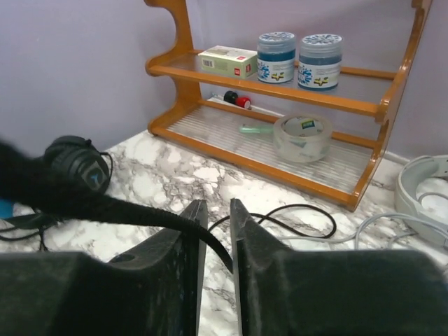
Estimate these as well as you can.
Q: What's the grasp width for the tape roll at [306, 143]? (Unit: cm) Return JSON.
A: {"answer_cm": 10.5}
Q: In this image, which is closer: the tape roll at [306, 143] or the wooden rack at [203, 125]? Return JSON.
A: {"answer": "tape roll"}
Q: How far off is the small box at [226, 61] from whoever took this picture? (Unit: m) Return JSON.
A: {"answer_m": 0.505}
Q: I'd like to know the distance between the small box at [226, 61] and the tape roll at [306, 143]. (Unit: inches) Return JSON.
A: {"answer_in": 8.4}
